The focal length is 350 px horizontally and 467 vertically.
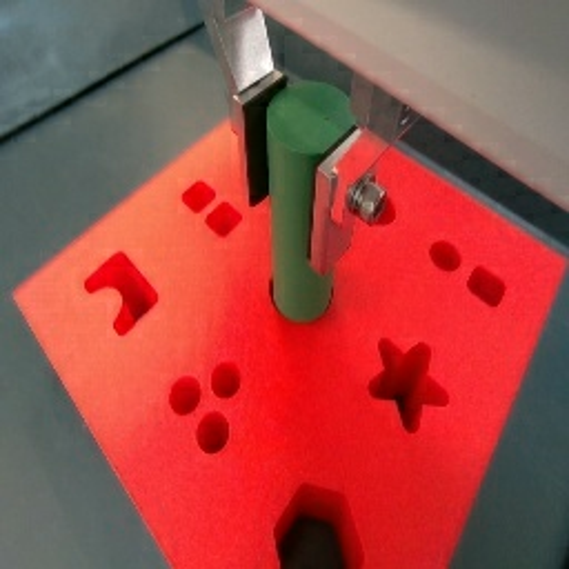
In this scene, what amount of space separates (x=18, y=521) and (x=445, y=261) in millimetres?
268

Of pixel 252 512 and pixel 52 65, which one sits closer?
pixel 252 512

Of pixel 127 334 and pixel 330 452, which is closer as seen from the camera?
pixel 330 452

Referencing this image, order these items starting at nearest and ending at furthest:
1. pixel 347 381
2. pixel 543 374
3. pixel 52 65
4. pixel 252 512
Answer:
pixel 252 512 < pixel 347 381 < pixel 543 374 < pixel 52 65

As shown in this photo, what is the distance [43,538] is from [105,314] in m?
0.095

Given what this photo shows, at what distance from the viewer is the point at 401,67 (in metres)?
0.067

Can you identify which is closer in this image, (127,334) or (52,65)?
(127,334)

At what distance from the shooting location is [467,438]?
0.154 meters

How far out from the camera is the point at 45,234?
0.929 feet

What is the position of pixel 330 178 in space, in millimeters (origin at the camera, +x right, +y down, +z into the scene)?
(16, -25, 109)

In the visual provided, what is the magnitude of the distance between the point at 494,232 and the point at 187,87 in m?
0.317

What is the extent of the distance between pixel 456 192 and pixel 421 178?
0.023 meters

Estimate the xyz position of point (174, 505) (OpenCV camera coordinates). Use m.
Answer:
(-0.043, 0.069, 0.143)

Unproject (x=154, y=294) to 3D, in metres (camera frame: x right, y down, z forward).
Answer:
(-0.070, 0.004, 0.197)

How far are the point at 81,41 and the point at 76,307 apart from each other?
0.975 feet

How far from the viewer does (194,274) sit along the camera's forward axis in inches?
7.83

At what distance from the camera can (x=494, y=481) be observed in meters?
0.192

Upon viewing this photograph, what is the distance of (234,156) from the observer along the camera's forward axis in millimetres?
247

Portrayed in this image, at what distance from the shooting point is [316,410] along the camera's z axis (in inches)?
6.36

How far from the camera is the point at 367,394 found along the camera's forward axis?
0.541ft

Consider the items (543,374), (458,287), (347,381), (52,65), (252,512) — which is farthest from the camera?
(52,65)

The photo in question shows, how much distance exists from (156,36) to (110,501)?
388 mm

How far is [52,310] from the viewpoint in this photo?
0.189 metres
